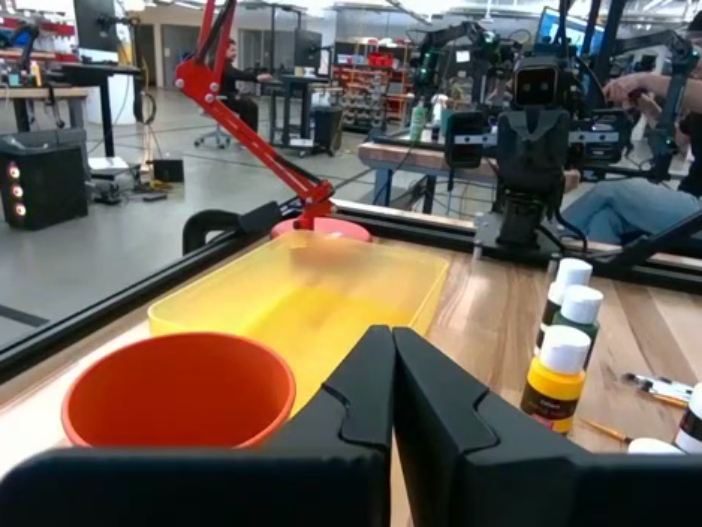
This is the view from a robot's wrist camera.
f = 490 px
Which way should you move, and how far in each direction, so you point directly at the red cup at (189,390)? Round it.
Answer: 9cm left, then 8cm down
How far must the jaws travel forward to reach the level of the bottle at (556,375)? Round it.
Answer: 17cm
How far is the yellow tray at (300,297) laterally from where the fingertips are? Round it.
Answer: 6cm left
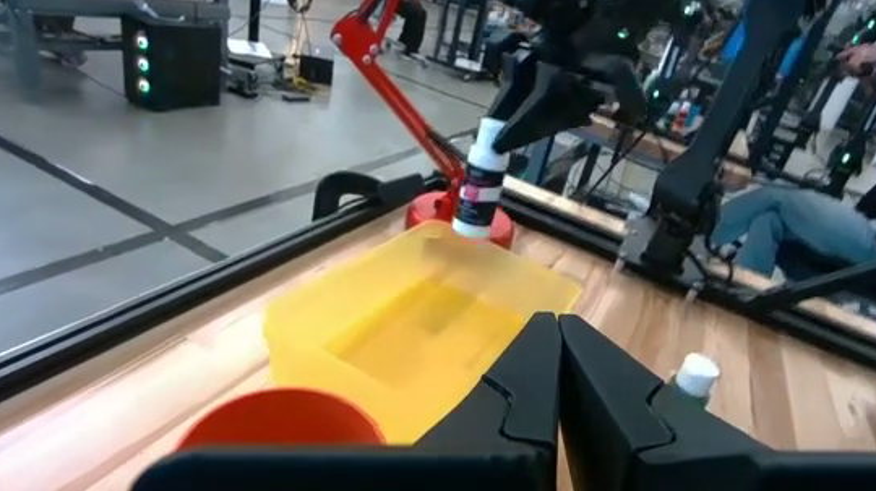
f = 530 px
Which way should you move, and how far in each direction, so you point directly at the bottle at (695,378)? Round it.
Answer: 14cm right, then 18cm down
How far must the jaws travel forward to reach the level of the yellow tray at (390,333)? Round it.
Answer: 35cm
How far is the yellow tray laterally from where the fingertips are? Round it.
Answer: 12cm left
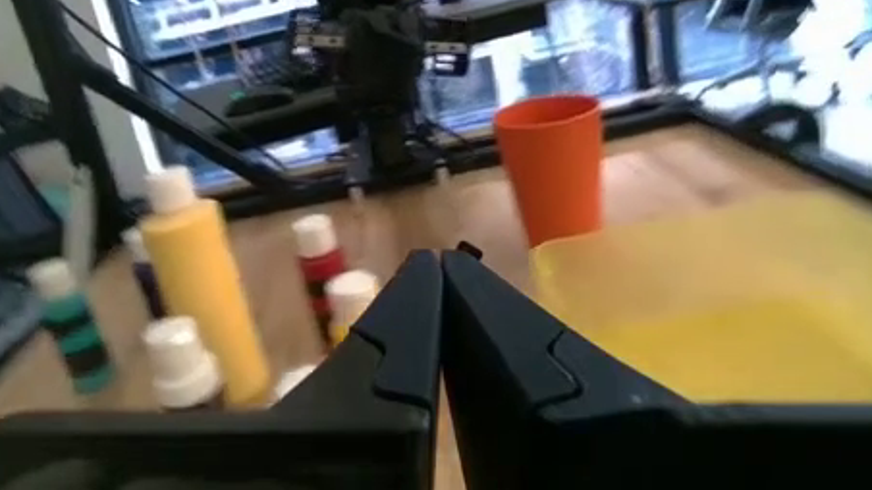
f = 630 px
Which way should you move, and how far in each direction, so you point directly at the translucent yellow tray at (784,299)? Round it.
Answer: 24cm right, then 16cm down
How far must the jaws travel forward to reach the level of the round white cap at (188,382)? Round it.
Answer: 17cm
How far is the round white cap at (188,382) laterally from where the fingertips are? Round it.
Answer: 12cm left
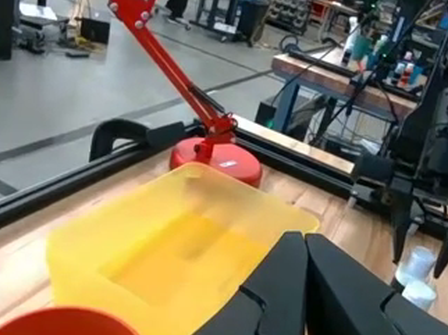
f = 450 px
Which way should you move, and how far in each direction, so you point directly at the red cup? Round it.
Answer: 13cm left, then 11cm down
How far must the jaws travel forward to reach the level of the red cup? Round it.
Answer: 11cm
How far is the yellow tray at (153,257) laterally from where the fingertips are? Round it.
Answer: 13cm left
